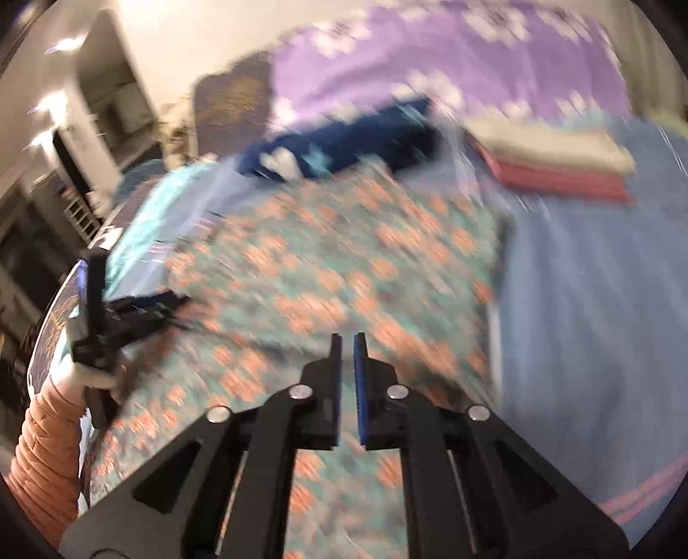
camera proximity point (540, 231) vs point (445, 388): Point (445, 388).
Euclidean point (175, 389)–point (173, 218): 0.553 meters.
camera depth of point (316, 105): 0.826 meters.
distance from camera to point (175, 389): 0.190 meters.
